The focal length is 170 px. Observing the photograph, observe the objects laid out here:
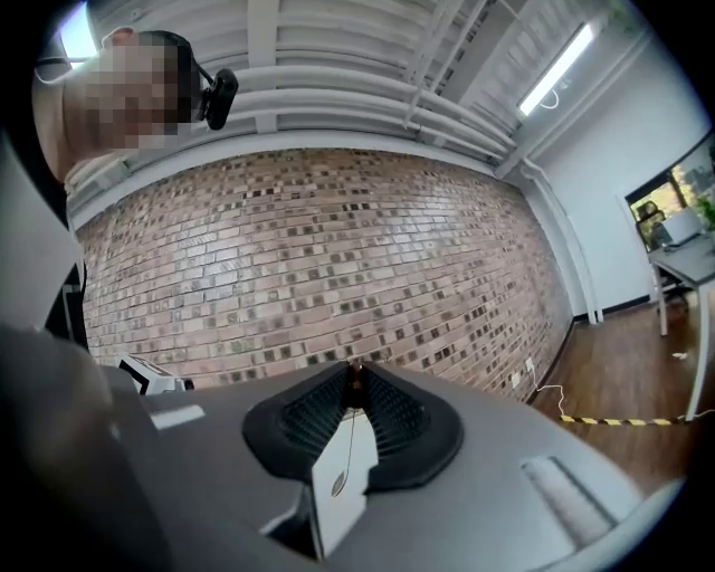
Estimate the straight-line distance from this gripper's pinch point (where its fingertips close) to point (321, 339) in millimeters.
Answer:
616

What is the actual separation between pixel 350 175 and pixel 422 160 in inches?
32.01

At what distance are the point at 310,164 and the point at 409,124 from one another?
36.41 inches

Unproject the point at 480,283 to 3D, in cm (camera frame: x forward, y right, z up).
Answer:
(99.2, 81.9, -2.9)

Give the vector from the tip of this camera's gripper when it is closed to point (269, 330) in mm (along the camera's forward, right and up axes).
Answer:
(527, -356, -157)

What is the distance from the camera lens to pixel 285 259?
738 millimetres

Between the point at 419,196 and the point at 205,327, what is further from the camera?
the point at 419,196

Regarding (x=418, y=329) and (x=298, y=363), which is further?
(x=418, y=329)

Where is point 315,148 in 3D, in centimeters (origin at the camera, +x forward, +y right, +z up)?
(103.0, -31.0, 94.9)

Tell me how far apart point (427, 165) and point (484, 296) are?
1187 millimetres

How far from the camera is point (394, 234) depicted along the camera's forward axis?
36.65 inches

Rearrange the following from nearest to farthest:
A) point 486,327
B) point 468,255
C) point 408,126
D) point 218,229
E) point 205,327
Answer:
point 205,327, point 218,229, point 486,327, point 468,255, point 408,126

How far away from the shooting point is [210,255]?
0.652 meters

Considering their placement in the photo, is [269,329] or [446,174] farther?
[446,174]

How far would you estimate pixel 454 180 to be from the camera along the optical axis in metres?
1.323

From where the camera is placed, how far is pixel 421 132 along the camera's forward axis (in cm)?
151.9

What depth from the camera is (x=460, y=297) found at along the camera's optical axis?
0.910m

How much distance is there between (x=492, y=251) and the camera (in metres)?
1.131

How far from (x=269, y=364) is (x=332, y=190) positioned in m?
0.951

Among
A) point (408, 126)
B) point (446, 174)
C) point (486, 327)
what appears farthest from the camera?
point (446, 174)

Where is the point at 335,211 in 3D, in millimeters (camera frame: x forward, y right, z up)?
(884, -124, 367)

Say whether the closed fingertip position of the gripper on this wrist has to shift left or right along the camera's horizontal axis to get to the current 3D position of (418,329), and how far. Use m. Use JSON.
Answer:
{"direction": "right", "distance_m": 0.300}

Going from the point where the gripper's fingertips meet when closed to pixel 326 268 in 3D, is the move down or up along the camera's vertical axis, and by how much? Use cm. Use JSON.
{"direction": "up", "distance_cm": 10.1}

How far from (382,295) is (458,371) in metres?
0.593

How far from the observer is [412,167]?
121.4 cm

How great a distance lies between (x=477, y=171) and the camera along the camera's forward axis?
5.219 ft

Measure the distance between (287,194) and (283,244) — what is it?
0.318 meters
